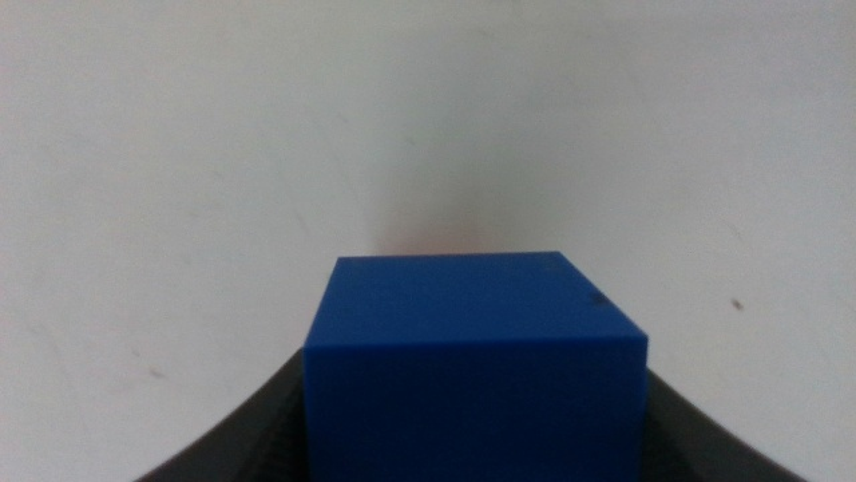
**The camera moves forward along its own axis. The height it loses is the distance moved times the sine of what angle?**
89 degrees

